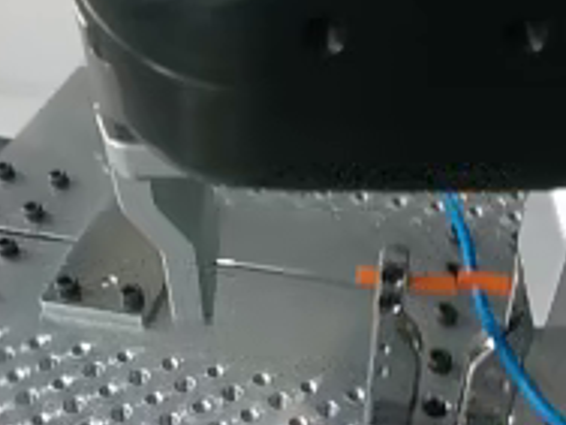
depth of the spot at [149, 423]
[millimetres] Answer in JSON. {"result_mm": 359}
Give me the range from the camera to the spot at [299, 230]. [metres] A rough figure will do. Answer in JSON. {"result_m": 0.46}
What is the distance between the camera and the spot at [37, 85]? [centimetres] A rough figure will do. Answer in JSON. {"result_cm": 187}
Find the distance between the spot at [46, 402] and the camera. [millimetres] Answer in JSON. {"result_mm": 368}
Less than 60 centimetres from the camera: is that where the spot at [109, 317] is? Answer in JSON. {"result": true}
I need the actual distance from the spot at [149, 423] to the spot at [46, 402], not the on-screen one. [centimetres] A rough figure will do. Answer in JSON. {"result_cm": 4}
